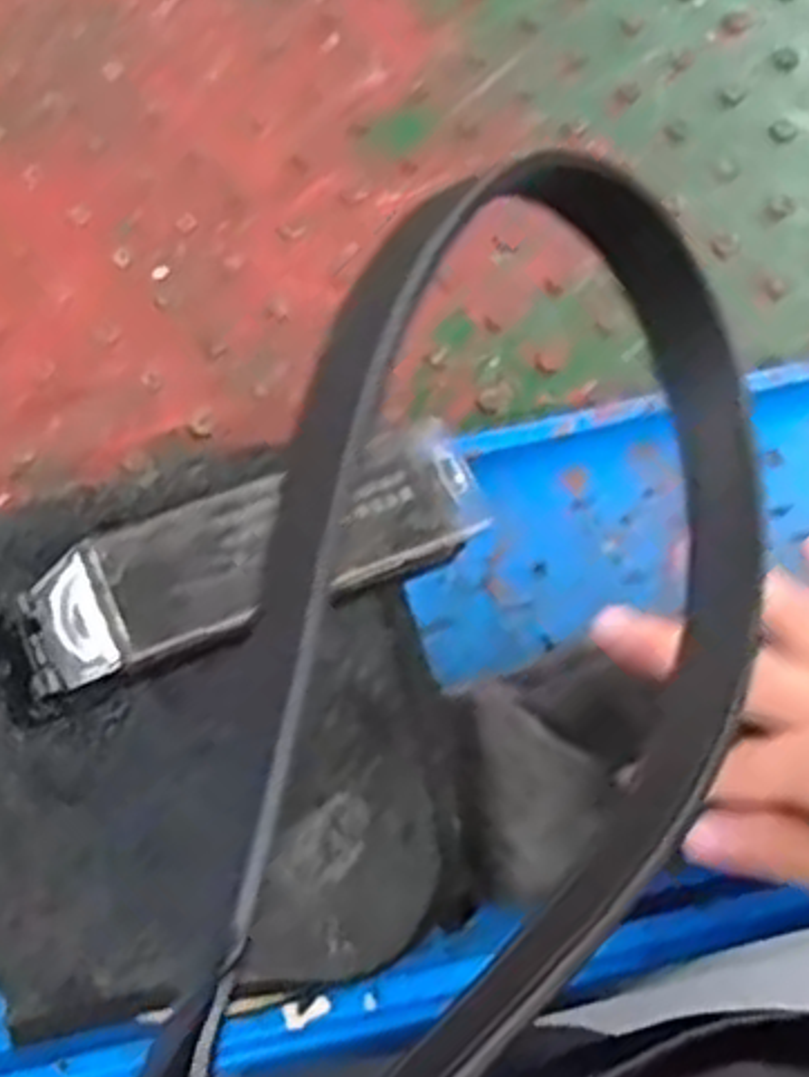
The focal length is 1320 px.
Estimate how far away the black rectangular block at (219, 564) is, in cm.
41.4
